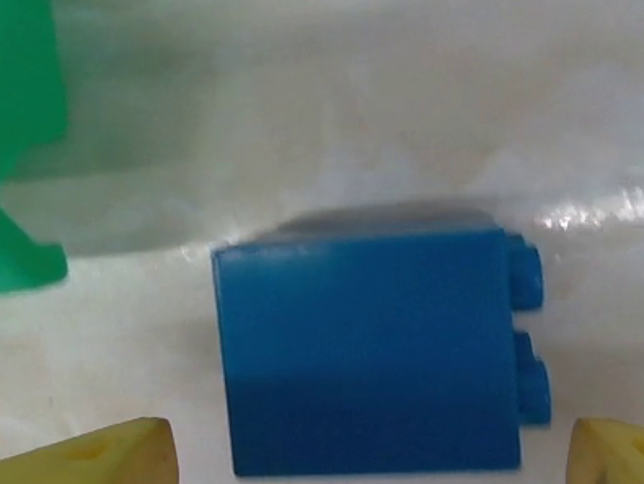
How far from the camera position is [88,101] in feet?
0.393

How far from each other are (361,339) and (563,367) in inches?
1.75

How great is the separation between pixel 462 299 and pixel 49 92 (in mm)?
80

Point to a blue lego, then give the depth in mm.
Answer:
[369,349], 85 mm

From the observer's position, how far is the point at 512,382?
0.274 feet

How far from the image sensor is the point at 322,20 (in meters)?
0.110

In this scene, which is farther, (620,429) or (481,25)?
(481,25)

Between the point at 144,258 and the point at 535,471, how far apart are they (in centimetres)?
8.0

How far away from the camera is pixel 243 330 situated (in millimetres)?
88

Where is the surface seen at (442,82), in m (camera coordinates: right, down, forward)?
(0.021, -0.027, 0.108)

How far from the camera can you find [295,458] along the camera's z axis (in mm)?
89

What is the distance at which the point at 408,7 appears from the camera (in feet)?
0.352

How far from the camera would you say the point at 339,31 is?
11.0cm

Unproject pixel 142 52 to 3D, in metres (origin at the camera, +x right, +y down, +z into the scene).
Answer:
(-0.032, -0.034, 0.117)

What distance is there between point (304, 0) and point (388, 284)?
0.183 ft

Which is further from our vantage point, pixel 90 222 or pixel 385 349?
pixel 90 222

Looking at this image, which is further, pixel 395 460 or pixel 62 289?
pixel 62 289

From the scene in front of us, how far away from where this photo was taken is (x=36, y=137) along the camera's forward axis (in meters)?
0.109
